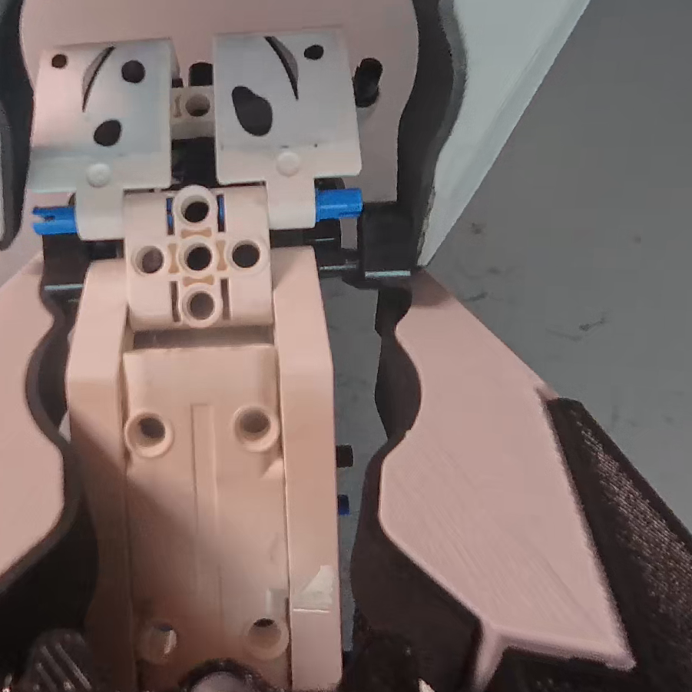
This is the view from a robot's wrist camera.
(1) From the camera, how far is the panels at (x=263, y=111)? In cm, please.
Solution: Estimated at 10.4 centimetres.
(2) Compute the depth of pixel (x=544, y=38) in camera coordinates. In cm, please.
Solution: I'd say 8.6 centimetres.
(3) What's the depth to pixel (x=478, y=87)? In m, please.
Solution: That's 0.089 metres.
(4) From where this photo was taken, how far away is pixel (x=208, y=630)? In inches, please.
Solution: Depth: 3.7 inches.
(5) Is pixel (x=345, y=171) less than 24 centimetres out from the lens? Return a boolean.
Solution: True
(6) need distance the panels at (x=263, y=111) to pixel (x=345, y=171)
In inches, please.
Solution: 0.7 inches
